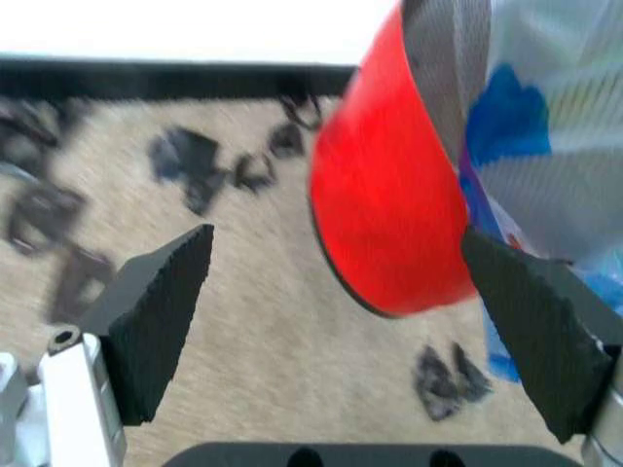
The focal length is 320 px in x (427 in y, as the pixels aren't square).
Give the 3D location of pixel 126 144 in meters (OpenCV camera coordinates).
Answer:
(-0.236, -0.089, 0.405)

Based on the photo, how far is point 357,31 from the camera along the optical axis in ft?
1.615

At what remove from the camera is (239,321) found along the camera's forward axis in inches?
14.42

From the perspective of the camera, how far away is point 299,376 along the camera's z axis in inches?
14.25

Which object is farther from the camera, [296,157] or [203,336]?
[296,157]

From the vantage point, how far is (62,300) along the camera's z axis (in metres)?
0.317

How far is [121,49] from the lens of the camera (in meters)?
0.380

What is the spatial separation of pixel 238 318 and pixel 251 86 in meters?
0.271

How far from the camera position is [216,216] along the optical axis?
1.341ft

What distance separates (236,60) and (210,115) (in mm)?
70

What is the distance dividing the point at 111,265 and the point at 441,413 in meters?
0.414

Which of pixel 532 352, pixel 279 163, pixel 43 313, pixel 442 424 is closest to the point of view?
pixel 532 352

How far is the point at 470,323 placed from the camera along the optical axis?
0.468 metres

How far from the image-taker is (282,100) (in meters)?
0.521

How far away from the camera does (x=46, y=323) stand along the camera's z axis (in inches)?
11.99

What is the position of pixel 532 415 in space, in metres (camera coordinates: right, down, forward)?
(0.313, 0.188, 0.437)

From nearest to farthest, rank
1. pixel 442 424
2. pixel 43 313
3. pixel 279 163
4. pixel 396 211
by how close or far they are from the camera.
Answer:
pixel 396 211 < pixel 43 313 < pixel 442 424 < pixel 279 163

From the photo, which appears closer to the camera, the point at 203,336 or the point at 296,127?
the point at 203,336

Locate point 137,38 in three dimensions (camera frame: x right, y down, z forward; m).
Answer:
(-0.207, -0.179, 0.378)

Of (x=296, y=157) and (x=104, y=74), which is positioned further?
(x=296, y=157)

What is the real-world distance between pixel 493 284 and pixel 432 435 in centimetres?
33.6

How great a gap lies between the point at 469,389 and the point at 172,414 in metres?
0.368

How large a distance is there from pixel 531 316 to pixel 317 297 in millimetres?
328
